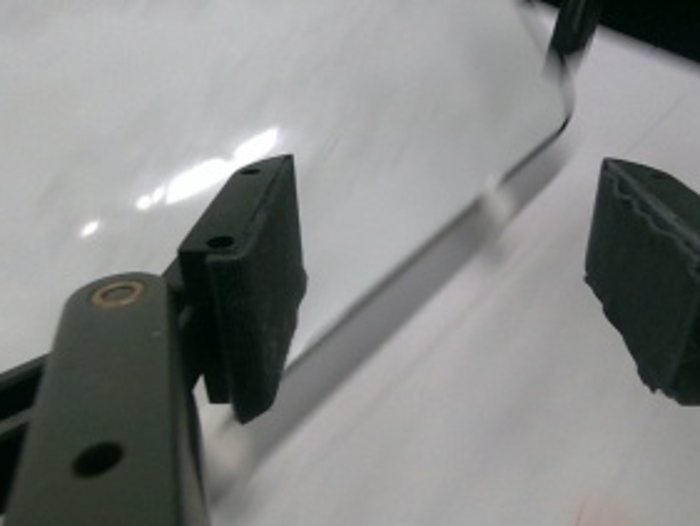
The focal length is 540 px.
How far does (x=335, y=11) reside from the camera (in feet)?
0.796

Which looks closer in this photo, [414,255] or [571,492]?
[571,492]

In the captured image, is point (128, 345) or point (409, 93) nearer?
point (128, 345)

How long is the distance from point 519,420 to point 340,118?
149mm

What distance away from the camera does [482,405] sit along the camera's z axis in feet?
0.743

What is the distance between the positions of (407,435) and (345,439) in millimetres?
25

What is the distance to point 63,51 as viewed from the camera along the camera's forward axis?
7.34 inches

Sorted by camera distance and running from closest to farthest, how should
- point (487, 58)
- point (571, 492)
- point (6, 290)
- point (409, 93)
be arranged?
point (6, 290)
point (571, 492)
point (409, 93)
point (487, 58)

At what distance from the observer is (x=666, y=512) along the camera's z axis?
19.5 cm

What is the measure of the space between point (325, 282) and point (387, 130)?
0.078 meters

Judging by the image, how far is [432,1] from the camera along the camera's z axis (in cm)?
27.3

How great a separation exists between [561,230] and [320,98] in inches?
6.21

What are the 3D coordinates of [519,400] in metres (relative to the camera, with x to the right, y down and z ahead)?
(0.073, 0.059, 0.227)

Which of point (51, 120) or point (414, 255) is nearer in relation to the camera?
point (51, 120)

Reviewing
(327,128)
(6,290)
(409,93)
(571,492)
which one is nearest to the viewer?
(6,290)

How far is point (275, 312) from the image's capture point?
9.1cm

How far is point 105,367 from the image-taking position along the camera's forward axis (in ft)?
0.218

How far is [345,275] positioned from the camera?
0.726ft

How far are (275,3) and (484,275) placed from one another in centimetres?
16.0

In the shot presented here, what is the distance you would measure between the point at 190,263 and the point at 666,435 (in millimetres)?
219

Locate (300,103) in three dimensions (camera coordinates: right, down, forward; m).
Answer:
(-0.020, -0.066, 0.225)

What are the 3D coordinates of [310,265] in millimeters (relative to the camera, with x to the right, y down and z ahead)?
(-15, 1, 215)

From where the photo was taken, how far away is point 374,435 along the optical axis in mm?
218
